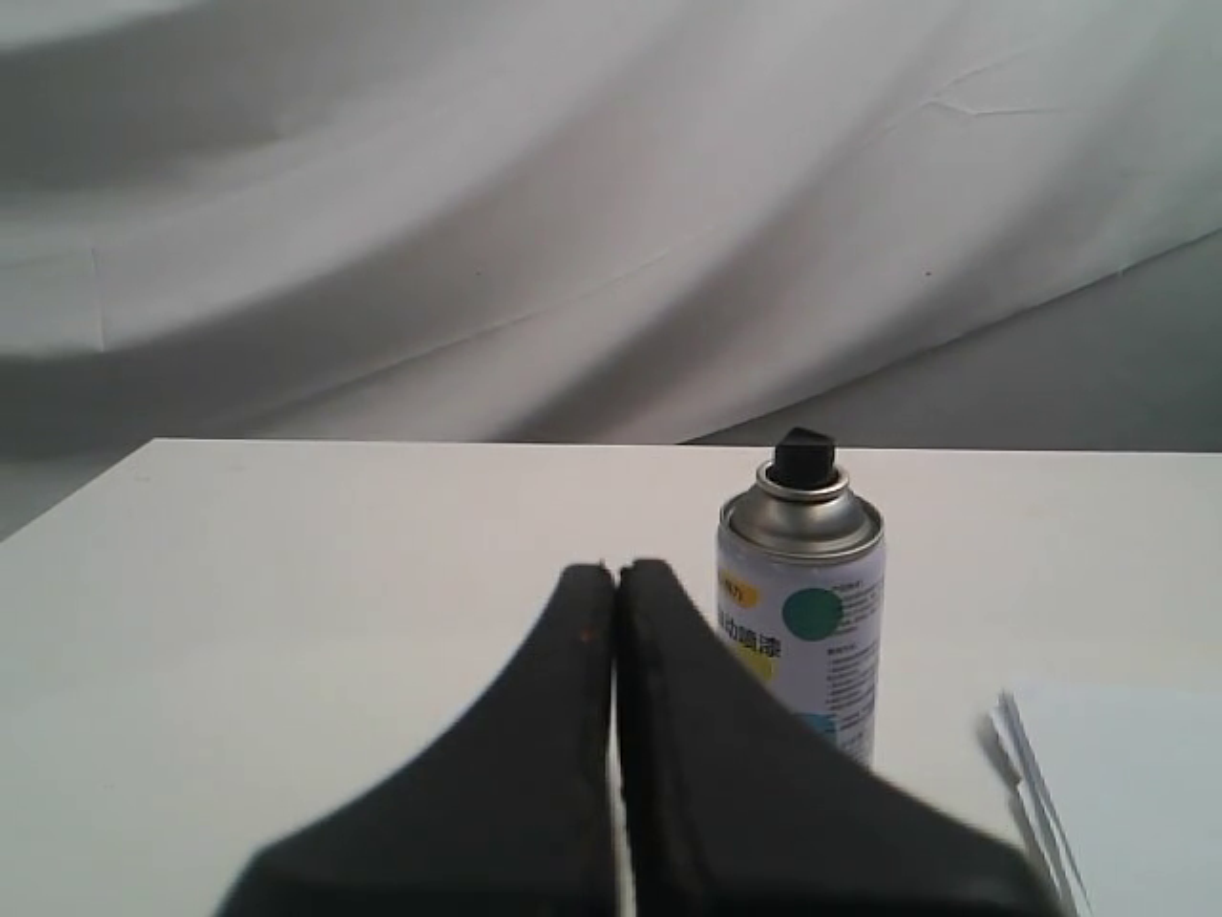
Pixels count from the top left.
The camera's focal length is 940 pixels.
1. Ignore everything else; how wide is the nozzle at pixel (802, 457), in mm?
20 millimetres
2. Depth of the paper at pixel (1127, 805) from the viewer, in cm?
Approximately 37.0 centimetres.
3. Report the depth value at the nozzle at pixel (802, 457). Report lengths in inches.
Approximately 12.1 inches.
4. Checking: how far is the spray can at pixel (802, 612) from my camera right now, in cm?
Somewhere near 29.3 centimetres.
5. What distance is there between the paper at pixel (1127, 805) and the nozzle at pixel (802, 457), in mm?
Straight line: 205 millimetres.
